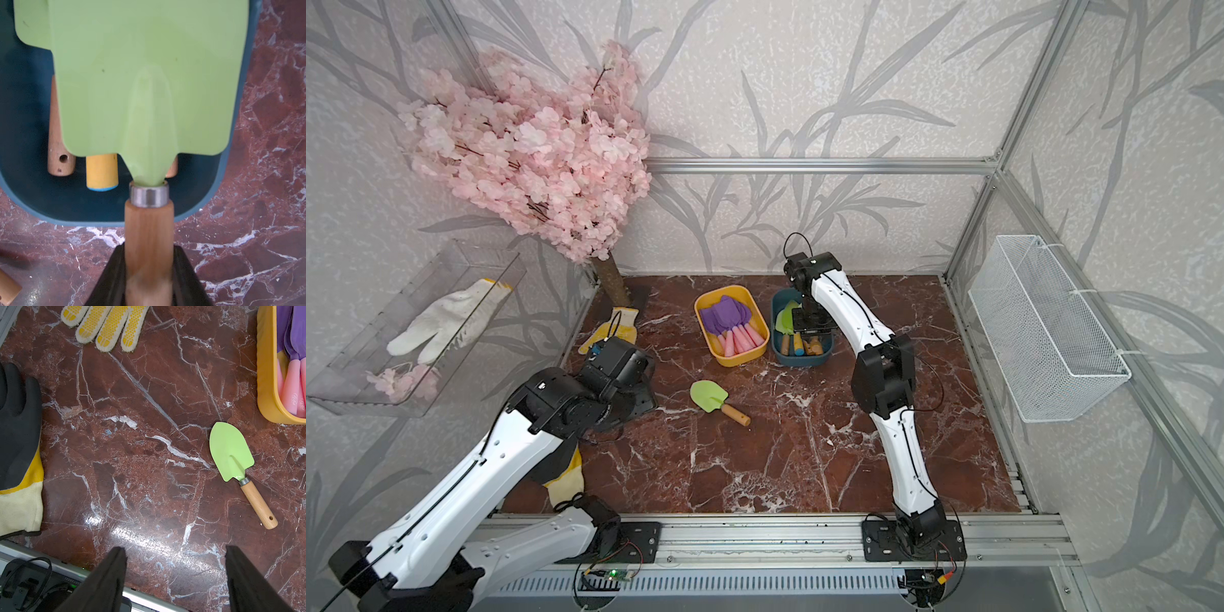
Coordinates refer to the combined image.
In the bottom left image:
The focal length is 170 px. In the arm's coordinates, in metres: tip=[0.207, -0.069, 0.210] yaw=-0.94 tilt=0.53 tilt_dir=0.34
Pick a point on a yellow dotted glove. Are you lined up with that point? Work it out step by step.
Yellow dotted glove: pixel (106, 324)
Going straight down, the gripper lands at: (155, 493)
Offset right in the picture: about -0.081 m
Offset up in the picture: about 0.265 m
Picture right, in the arm's axes = (cos(yaw), sin(yaw)) = (cos(-0.94), sin(-0.94)) = (0.590, -0.808)
Picture up, in the arm's axes = (-sin(yaw), cos(yaw)) = (0.808, 0.590)
Move = offset right * picture right + offset up * picture up = -0.081 * (0.590, -0.808) + 0.265 * (0.808, 0.590) = (0.166, 0.222) m
New position = tip + move = (0.207, -0.069) + (0.166, 0.222) = (0.373, 0.153) m
Distance to move = sqrt(0.166^2 + 0.222^2) = 0.277 m
Lined up (within 0.02 m)? 0.277 >= 0.02, so no
